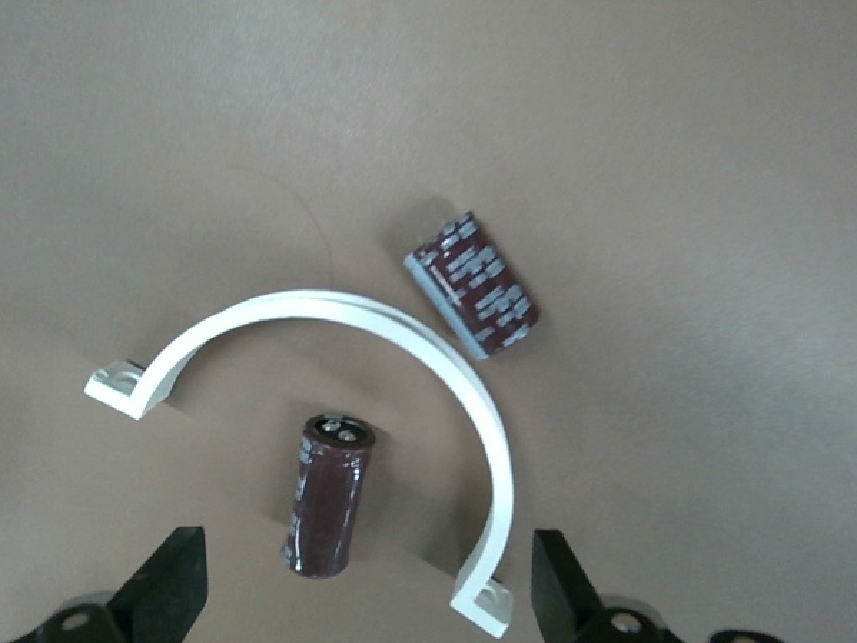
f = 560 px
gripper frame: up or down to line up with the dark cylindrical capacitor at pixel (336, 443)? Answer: Up.
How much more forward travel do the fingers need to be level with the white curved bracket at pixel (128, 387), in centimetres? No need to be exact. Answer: Around 7 centimetres.
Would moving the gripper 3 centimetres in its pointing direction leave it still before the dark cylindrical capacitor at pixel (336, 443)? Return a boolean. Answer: True
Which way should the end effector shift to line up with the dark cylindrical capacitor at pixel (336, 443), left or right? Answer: Left.
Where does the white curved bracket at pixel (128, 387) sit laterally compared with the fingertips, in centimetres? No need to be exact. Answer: 10 centimetres to the left.
